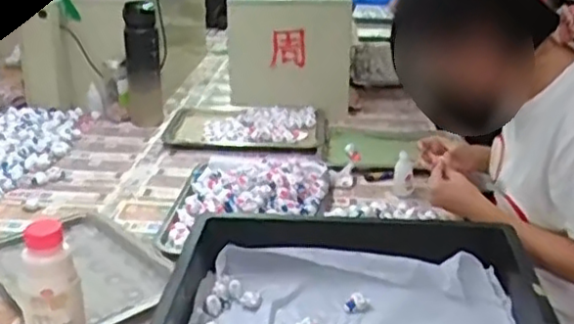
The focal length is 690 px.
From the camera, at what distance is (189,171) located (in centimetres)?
130.5

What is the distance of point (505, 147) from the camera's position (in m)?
1.127

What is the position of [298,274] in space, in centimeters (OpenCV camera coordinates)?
(1.6, 15.6, 96.2)

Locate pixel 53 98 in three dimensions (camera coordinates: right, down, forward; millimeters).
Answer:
(-535, -145, 1561)

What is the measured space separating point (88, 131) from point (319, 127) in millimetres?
507

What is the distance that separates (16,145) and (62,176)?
0.452ft

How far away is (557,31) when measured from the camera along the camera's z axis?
3.372ft

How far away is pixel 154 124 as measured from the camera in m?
1.538

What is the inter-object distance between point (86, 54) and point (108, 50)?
0.067 metres

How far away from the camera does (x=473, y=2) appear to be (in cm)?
106.4

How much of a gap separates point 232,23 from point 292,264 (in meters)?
0.771

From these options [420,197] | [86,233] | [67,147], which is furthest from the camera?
[67,147]

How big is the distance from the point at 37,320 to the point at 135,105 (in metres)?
0.854

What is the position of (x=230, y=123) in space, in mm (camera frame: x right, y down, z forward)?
(-126, -85, 1521)

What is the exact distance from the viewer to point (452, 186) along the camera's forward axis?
106.4cm

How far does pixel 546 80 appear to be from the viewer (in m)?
1.058

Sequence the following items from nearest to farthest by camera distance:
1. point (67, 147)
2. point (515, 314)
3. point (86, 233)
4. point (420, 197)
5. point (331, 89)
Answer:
1. point (515, 314)
2. point (86, 233)
3. point (420, 197)
4. point (67, 147)
5. point (331, 89)

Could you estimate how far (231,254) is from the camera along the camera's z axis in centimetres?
98.1

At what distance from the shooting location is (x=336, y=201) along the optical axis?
1.222 meters

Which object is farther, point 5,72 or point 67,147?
point 5,72

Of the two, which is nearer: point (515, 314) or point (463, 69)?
point (515, 314)

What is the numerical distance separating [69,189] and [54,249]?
0.535 m

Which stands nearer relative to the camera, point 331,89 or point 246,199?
point 246,199
